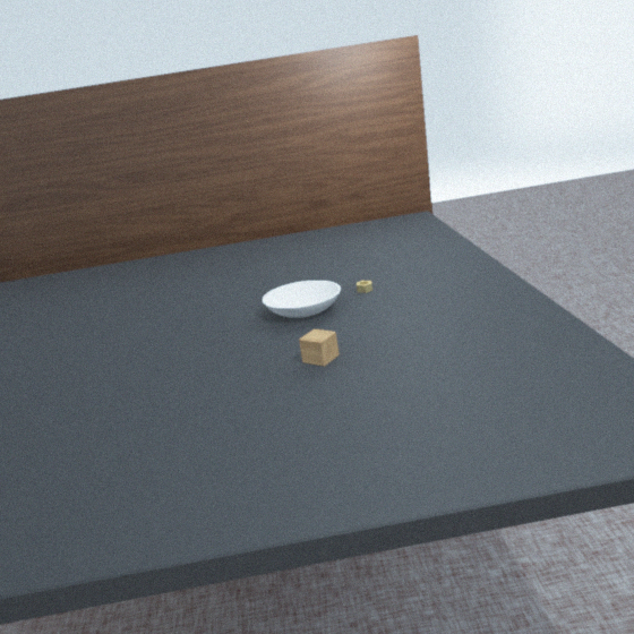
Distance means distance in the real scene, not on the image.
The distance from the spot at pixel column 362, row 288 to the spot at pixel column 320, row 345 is 285 mm.
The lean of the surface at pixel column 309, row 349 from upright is 0 degrees.
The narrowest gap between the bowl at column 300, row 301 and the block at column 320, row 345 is 112 mm.
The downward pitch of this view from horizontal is 21 degrees.
